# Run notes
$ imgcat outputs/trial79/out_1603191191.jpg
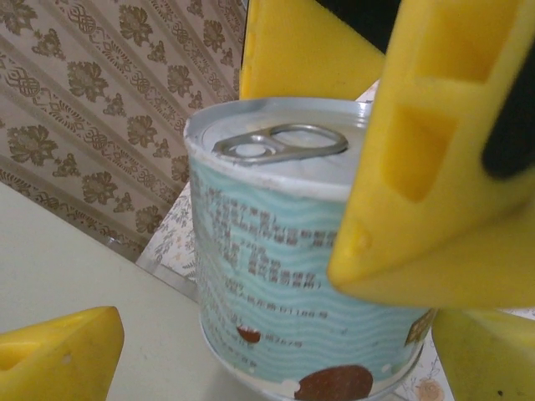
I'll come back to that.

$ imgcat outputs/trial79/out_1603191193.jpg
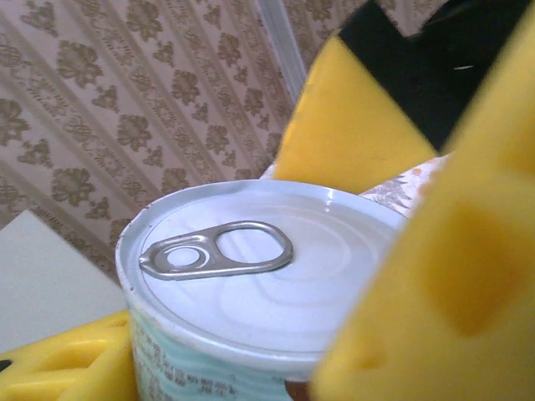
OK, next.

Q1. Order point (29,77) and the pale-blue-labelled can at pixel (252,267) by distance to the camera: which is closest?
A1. The pale-blue-labelled can at pixel (252,267)

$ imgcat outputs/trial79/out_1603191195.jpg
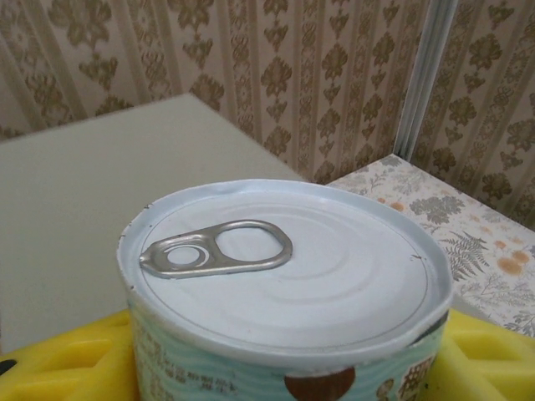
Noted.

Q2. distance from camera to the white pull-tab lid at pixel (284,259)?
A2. About 7.1 cm

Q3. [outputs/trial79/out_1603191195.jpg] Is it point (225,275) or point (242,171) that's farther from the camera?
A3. Point (242,171)

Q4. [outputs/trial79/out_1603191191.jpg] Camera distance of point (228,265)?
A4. About 7.1 cm

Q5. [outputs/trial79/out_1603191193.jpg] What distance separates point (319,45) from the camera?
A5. About 75.7 cm

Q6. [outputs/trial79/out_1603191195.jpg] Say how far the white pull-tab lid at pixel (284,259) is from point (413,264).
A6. About 2.9 cm

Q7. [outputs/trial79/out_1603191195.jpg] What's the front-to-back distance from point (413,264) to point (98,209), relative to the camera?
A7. About 16.3 cm

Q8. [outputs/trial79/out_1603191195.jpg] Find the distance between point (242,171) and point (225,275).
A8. About 20.7 cm

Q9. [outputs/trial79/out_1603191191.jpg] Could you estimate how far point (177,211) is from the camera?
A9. About 73.4 cm

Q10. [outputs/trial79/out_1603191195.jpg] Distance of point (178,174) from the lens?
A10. About 26.7 cm

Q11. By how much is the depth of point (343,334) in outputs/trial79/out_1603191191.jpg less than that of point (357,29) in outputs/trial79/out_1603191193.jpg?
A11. 3.6 cm

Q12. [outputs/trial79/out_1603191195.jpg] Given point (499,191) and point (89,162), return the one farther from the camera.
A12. Point (499,191)

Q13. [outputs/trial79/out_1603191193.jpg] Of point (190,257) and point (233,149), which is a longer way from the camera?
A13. Point (233,149)

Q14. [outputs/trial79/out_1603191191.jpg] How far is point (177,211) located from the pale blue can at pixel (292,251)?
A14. About 70.6 cm

